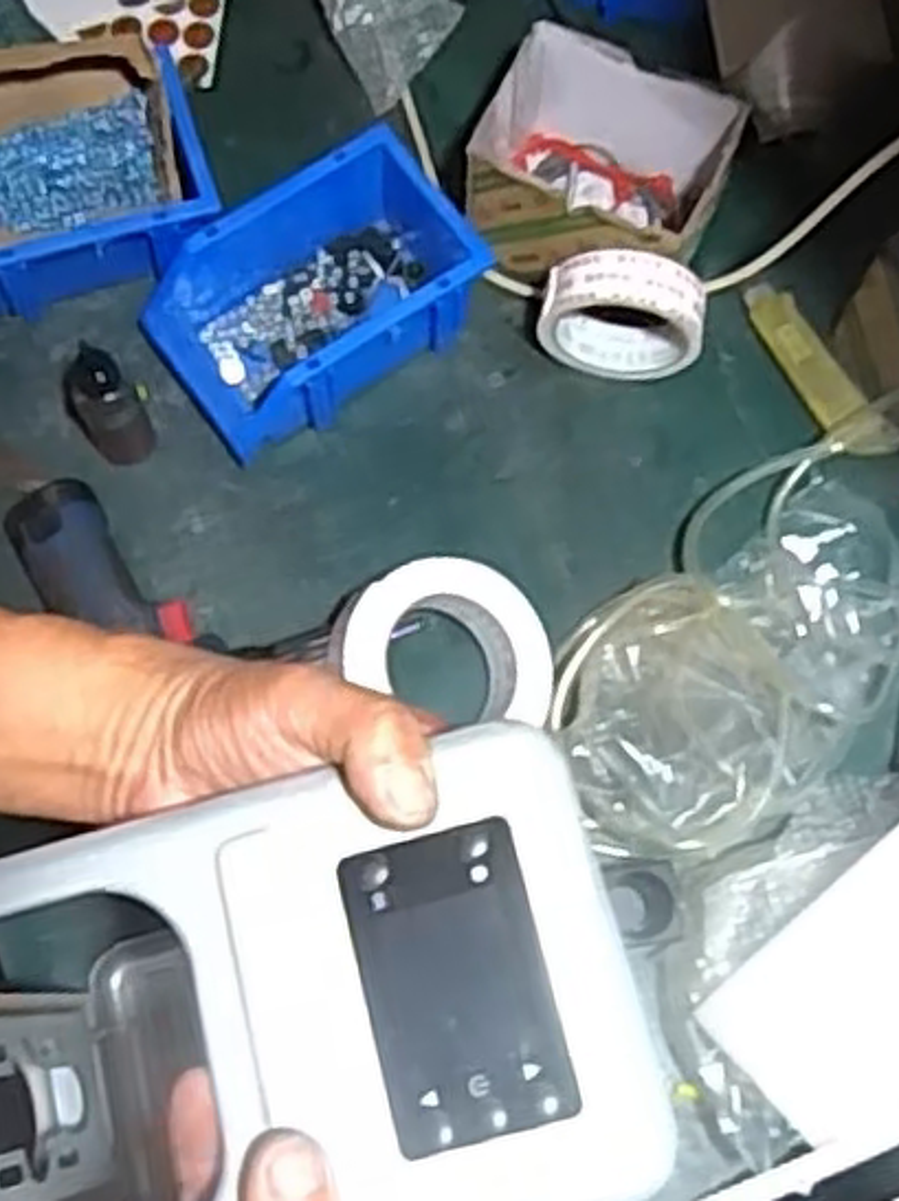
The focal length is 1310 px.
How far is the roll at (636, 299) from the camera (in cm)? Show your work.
Edge pixels: (536, 319), (705, 319)
Physical size ≈ 10.0 cm
Size in the image = 705 - 536 = 169 px
Distance from the camera = focal length × physical size / size in the image = 1310 × 10.0 / 169 = 77.5 cm
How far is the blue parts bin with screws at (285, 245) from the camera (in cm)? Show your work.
Edge pixels: (178, 381), (451, 202)
Physical size ≈ 19.6 cm
Size in the image = √((451 - 178)² + (381 - 202)²) = 326 px
Distance from the camera = focal length × physical size / size in the image = 1310 × 19.6 / 326 = 78.8 cm
